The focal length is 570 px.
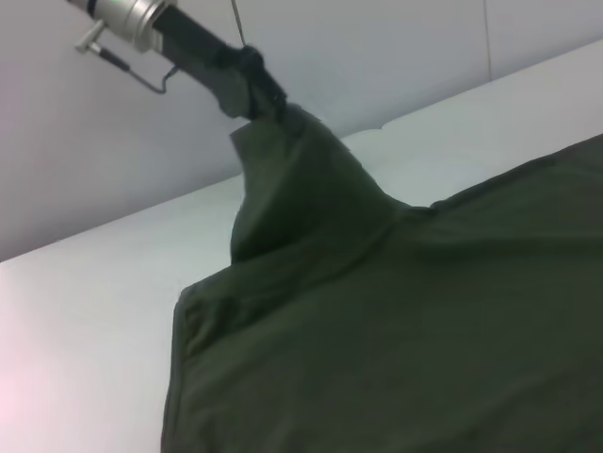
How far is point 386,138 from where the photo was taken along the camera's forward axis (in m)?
0.796

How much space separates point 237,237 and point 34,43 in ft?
1.157

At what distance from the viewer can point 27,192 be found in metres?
0.729

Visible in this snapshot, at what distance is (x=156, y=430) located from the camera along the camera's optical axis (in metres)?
0.386

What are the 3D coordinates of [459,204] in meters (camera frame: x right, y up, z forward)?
(0.148, 0.023, 0.557)

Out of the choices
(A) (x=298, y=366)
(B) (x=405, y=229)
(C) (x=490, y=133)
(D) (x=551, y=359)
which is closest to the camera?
(D) (x=551, y=359)

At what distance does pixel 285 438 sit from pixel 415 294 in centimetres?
15.4

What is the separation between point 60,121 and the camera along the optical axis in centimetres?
71.0

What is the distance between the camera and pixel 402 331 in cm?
40.1

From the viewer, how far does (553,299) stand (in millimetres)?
396

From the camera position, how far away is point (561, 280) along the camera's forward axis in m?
0.413

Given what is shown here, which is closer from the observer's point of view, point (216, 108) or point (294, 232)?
point (294, 232)

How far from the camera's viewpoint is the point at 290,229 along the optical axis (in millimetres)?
544

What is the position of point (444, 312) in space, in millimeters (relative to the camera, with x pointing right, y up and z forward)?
(98, -61, 409)

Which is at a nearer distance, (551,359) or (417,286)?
(551,359)

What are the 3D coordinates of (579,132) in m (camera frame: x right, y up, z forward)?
(0.309, 0.108, 0.653)

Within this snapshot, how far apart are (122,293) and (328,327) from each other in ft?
0.798

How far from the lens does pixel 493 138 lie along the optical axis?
0.700 meters

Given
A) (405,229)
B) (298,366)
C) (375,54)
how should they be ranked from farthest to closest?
(375,54) > (405,229) > (298,366)

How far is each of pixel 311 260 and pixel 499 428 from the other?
0.240 metres

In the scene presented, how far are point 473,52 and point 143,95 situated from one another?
509mm

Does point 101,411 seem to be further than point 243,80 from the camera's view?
No

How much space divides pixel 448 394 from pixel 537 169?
33.1cm
